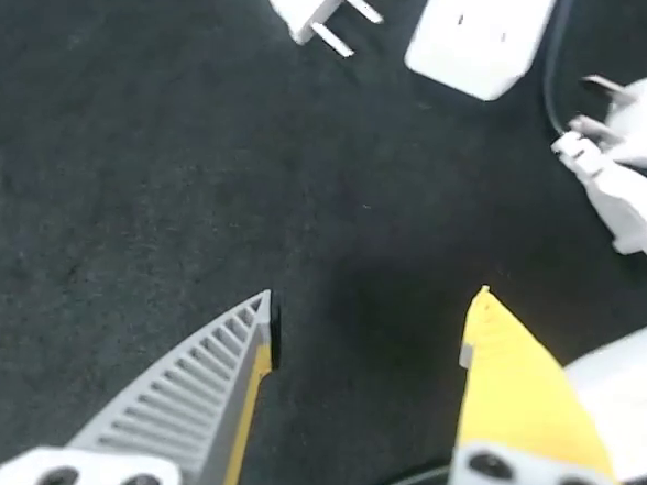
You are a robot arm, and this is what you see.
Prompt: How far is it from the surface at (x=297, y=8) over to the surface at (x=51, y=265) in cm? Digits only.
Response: 10.7

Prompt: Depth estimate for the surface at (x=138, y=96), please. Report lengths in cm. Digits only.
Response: 15.1

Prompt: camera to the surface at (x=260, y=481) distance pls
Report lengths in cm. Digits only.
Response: 15.6

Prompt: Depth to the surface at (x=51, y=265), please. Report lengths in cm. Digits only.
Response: 15.3

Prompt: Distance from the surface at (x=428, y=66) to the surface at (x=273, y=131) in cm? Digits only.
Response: 4.9

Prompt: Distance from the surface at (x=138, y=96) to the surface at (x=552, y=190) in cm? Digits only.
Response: 13.0

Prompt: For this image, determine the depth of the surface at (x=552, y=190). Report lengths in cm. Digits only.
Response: 15.5

